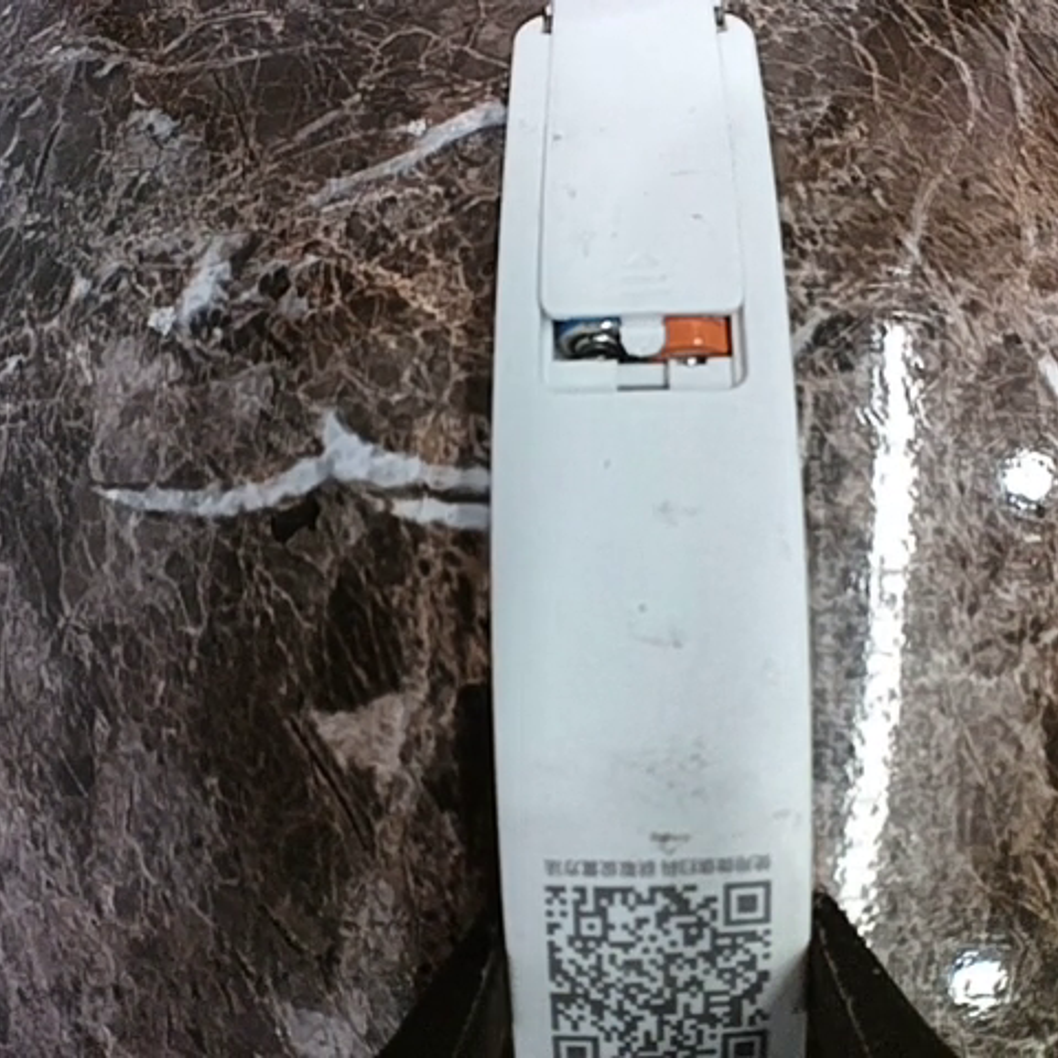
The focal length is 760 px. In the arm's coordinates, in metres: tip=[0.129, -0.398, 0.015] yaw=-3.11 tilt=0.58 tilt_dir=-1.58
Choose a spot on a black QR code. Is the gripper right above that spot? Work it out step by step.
Black QR code: pixel (657, 968)
Where the gripper would land: (660, 932)
Offset right in the picture ≈ -0.001 m
Offset up in the picture ≈ 0.002 m
Picture right, in the arm's axes = (cos(yaw), sin(yaw)) = (cos(-3.11), sin(-3.11)) = (-1.000, -0.032)
Picture up, in the arm's axes = (-sin(yaw), cos(yaw)) = (0.032, -1.000)
Move = offset right · picture right + offset up · picture up = -0.001 · (-1.000, -0.032) + 0.002 · (0.032, -1.000) = (0.001, -0.002) m
Goal = tip + move = (0.129, -0.398) + (0.001, -0.002) = (0.130, -0.400) m
Length of the move = √(0.001² + (-0.002)²) = 0.002 m
Lined up (within 0.02 m)? 0.002 < 0.02, so yes
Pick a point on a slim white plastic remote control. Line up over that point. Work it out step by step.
Slim white plastic remote control: pixel (653, 737)
Where the gripper would land: (660, 932)
Offset right in the picture ≈ -0.001 m
Offset up in the picture ≈ 0.029 m
Picture right, in the arm's axes = (cos(yaw), sin(yaw)) = (cos(-3.11), sin(-3.11)) = (-1.000, -0.032)
Picture up, in the arm's axes = (-sin(yaw), cos(yaw)) = (0.032, -1.000)
Move = offset right · picture right + offset up · picture up = -0.001 · (-1.000, -0.032) + 0.029 · (0.032, -1.000) = (0.002, -0.029) m
Goal = tip + move = (0.129, -0.398) + (0.002, -0.029) = (0.131, -0.427) m
Length of the move = √(0.002² + (-0.029)²) = 0.029 m
Lined up to begin with (within 0.02 m)? 0.029 ≥ 0.02, so no
